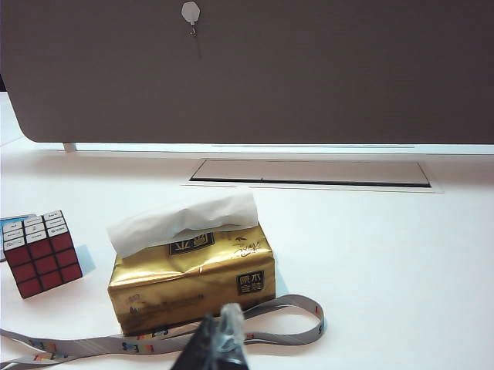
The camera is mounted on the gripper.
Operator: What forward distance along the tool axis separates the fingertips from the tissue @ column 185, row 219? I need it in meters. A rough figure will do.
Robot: 0.18 m.
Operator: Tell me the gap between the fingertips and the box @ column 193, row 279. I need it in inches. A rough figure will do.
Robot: 8 in.
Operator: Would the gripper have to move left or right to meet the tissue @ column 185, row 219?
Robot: Left.
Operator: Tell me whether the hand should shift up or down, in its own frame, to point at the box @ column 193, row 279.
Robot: Down.
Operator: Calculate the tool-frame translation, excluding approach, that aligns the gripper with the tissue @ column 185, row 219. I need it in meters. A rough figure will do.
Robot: 0.05 m left, 0.10 m down.
